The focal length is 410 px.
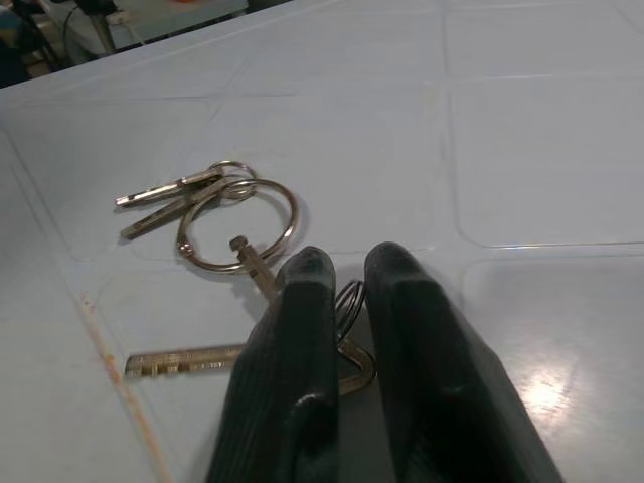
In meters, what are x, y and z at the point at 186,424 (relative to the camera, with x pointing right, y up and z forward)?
(-0.031, -0.044, 0.095)

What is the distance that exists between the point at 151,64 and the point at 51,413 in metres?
0.191

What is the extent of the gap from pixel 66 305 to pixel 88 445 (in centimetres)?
4.5

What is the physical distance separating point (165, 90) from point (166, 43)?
2.29 inches

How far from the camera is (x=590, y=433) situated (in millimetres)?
86

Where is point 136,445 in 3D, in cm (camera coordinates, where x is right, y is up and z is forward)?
(-4.2, -4.8, 9.3)

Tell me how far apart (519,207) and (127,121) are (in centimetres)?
17.0

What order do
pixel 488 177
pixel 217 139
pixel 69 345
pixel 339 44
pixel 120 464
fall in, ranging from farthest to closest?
pixel 339 44 → pixel 217 139 → pixel 488 177 → pixel 69 345 → pixel 120 464

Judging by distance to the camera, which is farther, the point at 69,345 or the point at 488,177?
the point at 488,177

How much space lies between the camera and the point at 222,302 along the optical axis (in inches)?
4.64

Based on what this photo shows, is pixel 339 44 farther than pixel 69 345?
Yes

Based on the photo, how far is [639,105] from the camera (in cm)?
17.7

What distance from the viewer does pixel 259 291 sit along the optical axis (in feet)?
0.392

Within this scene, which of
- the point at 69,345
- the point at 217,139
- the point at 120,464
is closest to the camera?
the point at 120,464

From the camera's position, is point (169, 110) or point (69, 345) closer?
point (69, 345)

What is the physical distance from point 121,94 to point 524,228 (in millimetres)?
196

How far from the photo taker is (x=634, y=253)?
0.119m

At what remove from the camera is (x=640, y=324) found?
0.338ft

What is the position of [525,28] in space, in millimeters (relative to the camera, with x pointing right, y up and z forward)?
(122, 123, 241)

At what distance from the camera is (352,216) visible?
137 millimetres

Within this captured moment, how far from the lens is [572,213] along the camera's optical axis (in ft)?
0.434

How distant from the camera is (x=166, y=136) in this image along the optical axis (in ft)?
0.585
